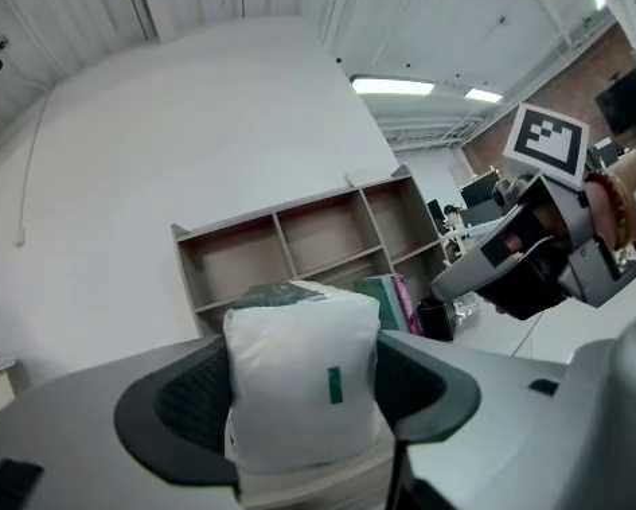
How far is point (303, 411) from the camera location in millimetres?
72

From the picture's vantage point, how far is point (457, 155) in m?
4.478

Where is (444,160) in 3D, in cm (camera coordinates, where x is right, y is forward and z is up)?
(323.6, 440.9, 230.8)

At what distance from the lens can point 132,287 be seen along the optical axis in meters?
0.581

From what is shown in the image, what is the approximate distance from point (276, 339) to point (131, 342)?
0.881m

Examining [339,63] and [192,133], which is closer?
[192,133]

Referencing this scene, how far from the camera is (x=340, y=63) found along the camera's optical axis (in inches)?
66.34

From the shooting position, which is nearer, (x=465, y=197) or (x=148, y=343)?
(x=148, y=343)

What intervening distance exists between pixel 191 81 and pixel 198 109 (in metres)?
0.246

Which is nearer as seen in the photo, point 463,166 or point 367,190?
point 367,190

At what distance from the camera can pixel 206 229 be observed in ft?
1.787

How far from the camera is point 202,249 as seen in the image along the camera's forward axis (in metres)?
0.655

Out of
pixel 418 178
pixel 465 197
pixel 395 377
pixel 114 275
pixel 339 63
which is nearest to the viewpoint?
pixel 395 377

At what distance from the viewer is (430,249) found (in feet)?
2.573

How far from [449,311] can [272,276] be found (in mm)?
601

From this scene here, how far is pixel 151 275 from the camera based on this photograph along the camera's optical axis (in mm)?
606

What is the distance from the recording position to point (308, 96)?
2.785 ft

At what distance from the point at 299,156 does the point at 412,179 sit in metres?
0.472

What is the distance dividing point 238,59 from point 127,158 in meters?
0.817

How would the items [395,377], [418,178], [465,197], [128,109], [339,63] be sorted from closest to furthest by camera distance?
[395,377]
[128,109]
[339,63]
[465,197]
[418,178]

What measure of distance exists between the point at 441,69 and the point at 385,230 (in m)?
3.194

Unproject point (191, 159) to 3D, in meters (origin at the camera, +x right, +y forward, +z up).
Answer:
(-0.515, 0.685, 0.387)

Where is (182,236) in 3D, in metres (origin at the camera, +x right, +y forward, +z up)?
(-0.431, 0.564, 0.054)
